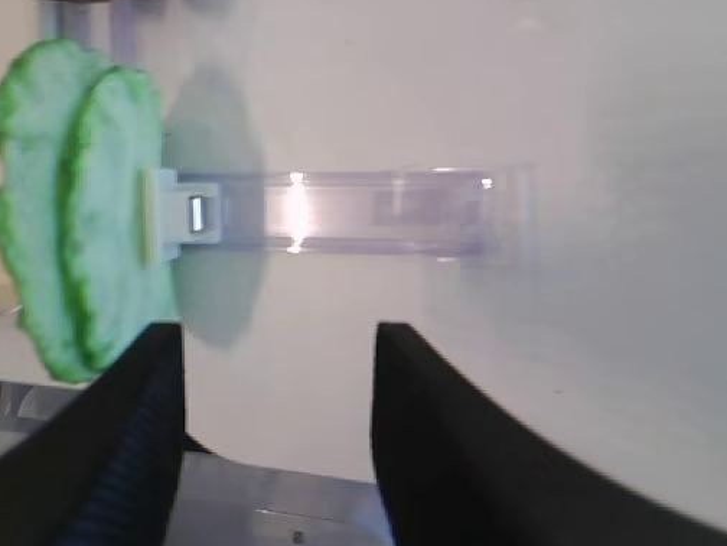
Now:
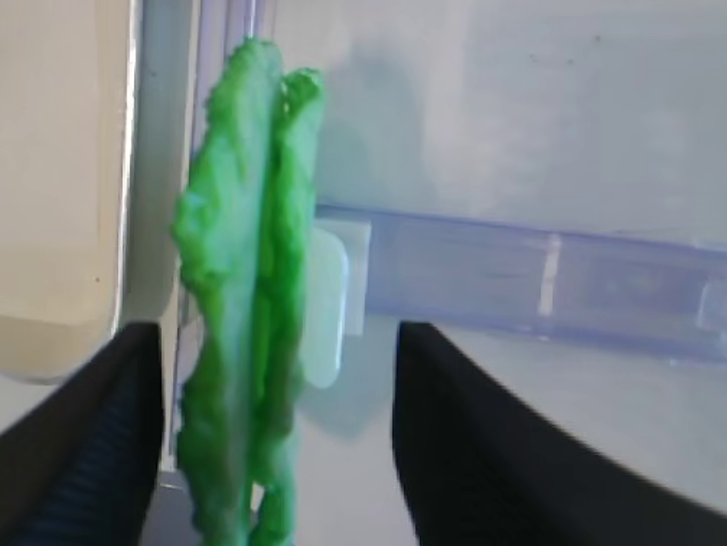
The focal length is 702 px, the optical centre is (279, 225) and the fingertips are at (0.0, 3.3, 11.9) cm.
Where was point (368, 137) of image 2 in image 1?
[212, 125]
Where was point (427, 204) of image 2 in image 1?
[260, 166]
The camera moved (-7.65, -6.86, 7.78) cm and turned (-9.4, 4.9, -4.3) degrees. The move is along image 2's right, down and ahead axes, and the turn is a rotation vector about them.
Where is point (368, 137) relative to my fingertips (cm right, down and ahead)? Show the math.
In image 1: (212, 125)
Lens distortion: small
Corrected for the turn = (212, 125) rotated by (9.4, -4.9, 4.3) degrees = (159, -6)
Parallax in x = 159 - 368 = -209 px
Pixels from centre = 159 - 279 = -120 px
Depth = (focal length × move right - pixels from centre × move ahead) / parallax = (702 × (-7.65) - (-120) × 7.78) / (-209) = (-5370.3 - (-933.6)) / (-209) = -4436.7 / (-209) = 21.2 cm
Right of the camera = (x - centre x) × depth / focal length = (368 - 279) × 21.2 / 702 = 2.7 cm
Down from the camera = (y - centre y) × depth / focal length = (137 - 225) × 21.2 / 702 = -2.7 cm
From the fingertips = (right, down, depth) - fingertips = (2.7, -2.7, 21.2) - (0.0, 3.3, 11.9) = (2.7, -6.0, 9.3) cm
Would the fingertips close on that exact spot? no
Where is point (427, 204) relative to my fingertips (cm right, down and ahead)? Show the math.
In image 1: (260, 166)
Lens distortion: small
Corrected for the turn = (260, 166) rotated by (9.4, -4.9, 4.3) degrees = (207, 43)
Parallax in x = 207 - 427 = -220 px
Pixels from centre = 207 - 279 = -72 px
Depth = (focal length × move right - pixels from centre × move ahead) / parallax = (702 × (-7.65) - (-72) × 7.78) / (-220) = (-5370.3 - (-560.16)) / (-220) = -4810.14 / (-220) = 21.9 cm
Right of the camera = (x - centre x) × depth / focal length = (427 - 279) × 21.9 / 702 = 4.6 cm
Down from the camera = (y - centre y) × depth / focal length = (204 - 225) × 21.9 / 702 = -0.7 cm
From the fingertips = (right, down, depth) - fingertips = (4.6, -0.7, 21.9) - (0.0, 3.3, 11.9) = (4.6, -4.0, 10.0) cm
Would the fingertips close on that exact spot? no
